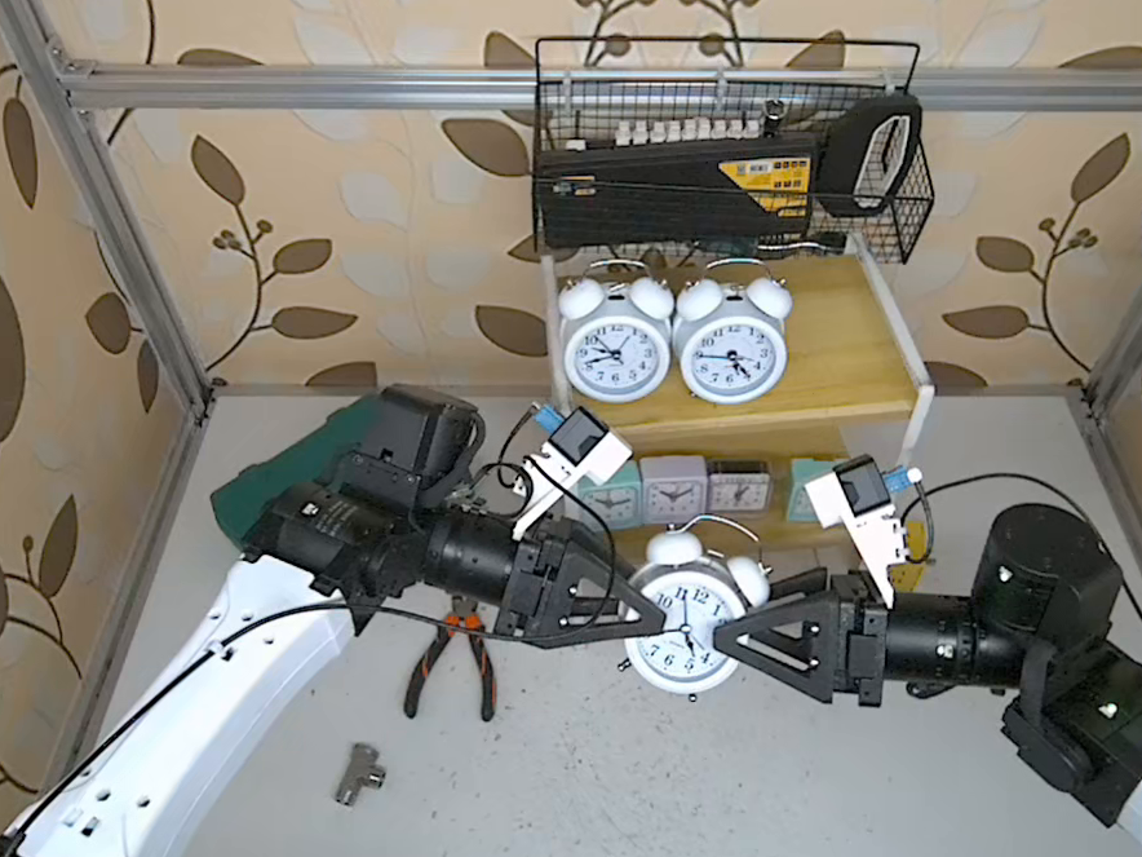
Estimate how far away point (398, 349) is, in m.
1.216
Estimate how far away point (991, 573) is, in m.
0.543
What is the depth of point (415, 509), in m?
0.575
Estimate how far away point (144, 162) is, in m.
1.019
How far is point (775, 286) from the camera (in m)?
0.700
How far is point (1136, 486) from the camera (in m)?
1.190
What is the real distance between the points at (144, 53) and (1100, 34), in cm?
92.4
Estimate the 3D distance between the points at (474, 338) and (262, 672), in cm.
78.0
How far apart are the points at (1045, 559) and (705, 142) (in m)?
0.498
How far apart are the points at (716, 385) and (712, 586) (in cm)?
20.0
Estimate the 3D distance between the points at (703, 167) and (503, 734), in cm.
56.8
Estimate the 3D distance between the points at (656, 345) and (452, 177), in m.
0.428
